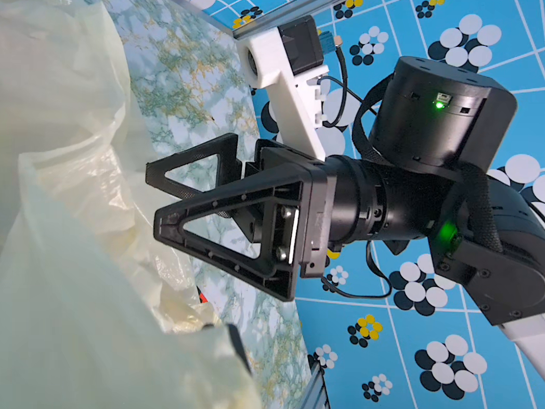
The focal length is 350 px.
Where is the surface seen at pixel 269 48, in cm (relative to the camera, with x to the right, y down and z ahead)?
(-0.2, -9.0, 20.6)

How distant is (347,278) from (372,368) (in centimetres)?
17.1

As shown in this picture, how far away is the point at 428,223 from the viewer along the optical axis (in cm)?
27.3

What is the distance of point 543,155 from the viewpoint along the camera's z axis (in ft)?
2.20

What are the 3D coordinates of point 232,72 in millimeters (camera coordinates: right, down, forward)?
(-84, -261, 703)

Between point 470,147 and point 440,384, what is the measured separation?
26.43 inches

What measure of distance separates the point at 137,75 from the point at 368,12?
52.5 centimetres

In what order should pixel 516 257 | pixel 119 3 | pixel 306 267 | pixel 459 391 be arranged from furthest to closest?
pixel 459 391 > pixel 119 3 > pixel 516 257 > pixel 306 267

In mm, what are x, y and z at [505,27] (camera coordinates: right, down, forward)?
(408, -298, 654)

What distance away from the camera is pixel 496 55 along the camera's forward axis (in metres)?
0.67

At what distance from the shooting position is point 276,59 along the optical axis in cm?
20.9

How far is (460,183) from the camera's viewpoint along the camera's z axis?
0.820 ft

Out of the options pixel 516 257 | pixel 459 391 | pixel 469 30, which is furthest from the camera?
pixel 459 391

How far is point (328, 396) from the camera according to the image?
0.86 meters

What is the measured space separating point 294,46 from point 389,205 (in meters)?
0.12

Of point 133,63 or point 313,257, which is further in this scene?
point 133,63

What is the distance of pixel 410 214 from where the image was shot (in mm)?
266

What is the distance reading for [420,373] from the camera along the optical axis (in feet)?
2.62

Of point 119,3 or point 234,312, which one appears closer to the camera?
point 119,3

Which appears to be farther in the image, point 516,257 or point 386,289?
point 386,289

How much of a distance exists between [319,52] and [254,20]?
0.63m

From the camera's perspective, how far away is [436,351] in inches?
30.79

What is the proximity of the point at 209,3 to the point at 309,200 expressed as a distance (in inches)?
23.64
